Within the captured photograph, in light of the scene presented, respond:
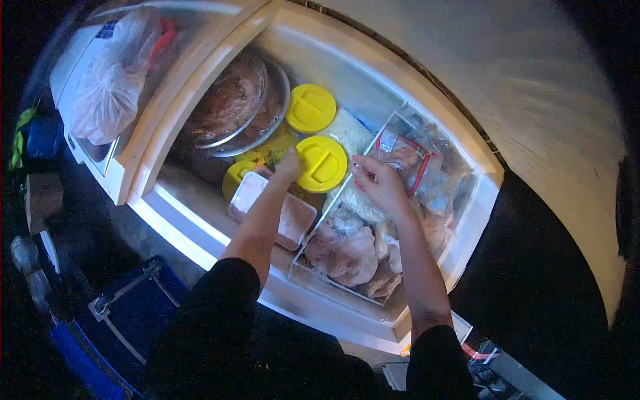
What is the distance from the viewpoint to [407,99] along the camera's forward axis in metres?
0.417

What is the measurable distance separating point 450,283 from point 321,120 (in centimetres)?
62.4

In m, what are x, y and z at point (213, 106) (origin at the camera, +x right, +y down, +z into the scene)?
(-0.312, -0.303, 0.491)

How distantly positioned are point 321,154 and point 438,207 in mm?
353

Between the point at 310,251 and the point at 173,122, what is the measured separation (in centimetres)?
43.6

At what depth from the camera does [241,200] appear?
526mm

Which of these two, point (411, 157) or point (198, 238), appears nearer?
point (198, 238)

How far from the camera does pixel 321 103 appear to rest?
23.27 inches

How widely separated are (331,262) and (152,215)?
1.425 ft

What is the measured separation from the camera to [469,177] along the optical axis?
477 millimetres

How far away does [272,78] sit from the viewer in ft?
1.789

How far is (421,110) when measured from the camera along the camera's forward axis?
415 mm

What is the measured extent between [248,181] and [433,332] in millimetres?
565

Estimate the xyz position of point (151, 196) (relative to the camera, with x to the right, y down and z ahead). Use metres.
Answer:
(-0.391, -0.030, 0.357)

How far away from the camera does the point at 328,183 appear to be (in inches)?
22.31

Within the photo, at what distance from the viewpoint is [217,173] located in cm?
63.6

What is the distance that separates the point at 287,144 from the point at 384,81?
0.399 metres

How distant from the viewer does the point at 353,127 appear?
611 mm

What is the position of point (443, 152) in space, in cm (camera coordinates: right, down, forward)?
(31.0, -14.2, 43.1)
